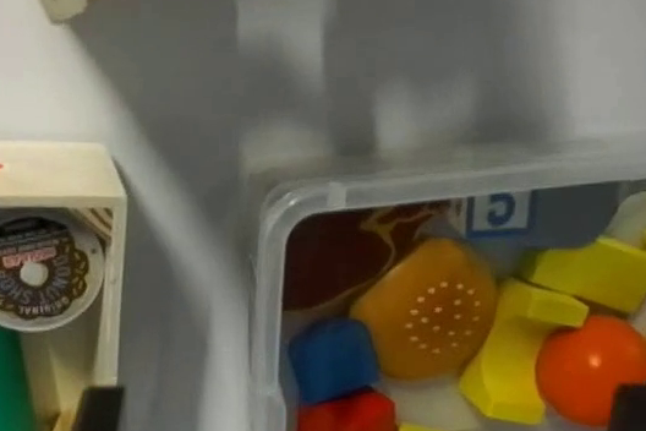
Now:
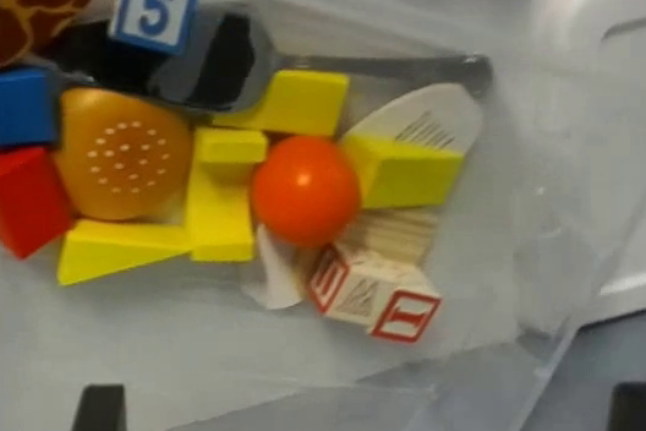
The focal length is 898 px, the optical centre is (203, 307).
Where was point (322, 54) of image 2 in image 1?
out of view
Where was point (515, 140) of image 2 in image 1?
out of view
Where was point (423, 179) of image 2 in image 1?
out of view
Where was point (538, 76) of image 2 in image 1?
out of view
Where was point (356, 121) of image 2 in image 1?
out of view
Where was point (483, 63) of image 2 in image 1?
out of view
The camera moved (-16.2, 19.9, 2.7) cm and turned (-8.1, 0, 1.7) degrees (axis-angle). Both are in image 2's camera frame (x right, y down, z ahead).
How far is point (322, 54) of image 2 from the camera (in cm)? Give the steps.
In image 1: out of view, so can't triangulate
Estimated depth ≈ 41.4 cm
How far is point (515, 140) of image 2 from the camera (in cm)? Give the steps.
In image 1: out of view, so can't triangulate
Estimated depth ≈ 46.2 cm
